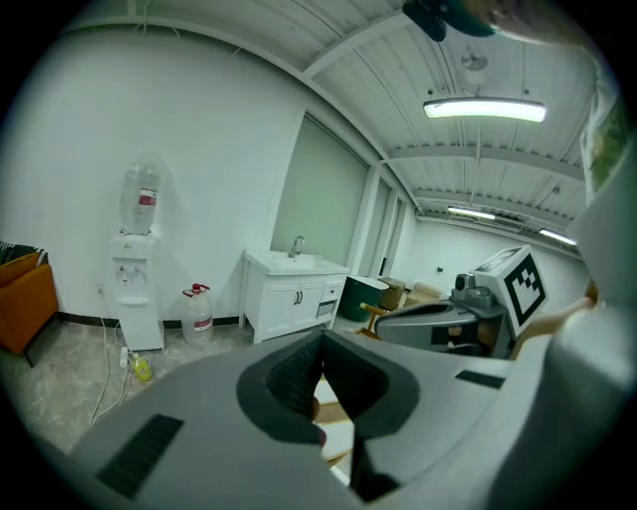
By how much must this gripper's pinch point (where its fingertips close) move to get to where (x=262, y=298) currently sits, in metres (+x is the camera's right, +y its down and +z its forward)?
(-0.408, 0.253, 0.910)

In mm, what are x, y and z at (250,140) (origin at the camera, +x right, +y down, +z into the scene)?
(-613, -1044, 1097)

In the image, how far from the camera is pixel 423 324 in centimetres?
12.3

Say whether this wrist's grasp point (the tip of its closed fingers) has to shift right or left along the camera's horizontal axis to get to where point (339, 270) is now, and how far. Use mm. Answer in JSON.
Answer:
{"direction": "right", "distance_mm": 217}

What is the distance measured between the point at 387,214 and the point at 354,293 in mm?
2069

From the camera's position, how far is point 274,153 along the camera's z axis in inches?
50.28

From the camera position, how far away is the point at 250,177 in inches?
47.34

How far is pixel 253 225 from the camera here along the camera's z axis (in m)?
1.33

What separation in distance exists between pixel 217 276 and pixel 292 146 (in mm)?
1490

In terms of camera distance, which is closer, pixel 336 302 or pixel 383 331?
pixel 383 331

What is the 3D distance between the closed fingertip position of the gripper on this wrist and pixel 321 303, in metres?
1.43

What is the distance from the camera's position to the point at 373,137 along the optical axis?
6.162 feet

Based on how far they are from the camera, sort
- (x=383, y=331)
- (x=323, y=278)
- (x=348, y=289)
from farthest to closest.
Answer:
1. (x=348, y=289)
2. (x=323, y=278)
3. (x=383, y=331)

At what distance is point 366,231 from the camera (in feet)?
8.38

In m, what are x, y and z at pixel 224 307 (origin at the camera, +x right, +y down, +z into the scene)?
(-0.916, 0.506, 1.290)

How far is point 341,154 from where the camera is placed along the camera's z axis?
1.96 meters

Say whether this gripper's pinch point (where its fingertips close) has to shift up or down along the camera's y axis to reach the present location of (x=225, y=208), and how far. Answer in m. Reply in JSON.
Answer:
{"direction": "up", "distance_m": 0.457}

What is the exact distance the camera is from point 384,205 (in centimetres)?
304.8

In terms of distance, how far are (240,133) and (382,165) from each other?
2435 millimetres

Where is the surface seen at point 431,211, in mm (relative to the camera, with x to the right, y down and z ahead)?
(3489, -1359, 3872)

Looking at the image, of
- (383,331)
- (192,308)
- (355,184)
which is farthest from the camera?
(355,184)

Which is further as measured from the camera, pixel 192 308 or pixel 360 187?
pixel 360 187

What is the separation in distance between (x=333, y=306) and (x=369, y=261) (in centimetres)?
177.0

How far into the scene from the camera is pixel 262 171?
1.26 meters

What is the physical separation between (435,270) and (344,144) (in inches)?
159.49

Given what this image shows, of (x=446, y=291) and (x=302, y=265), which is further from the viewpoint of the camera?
(x=446, y=291)

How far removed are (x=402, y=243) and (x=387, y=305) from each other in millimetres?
1914
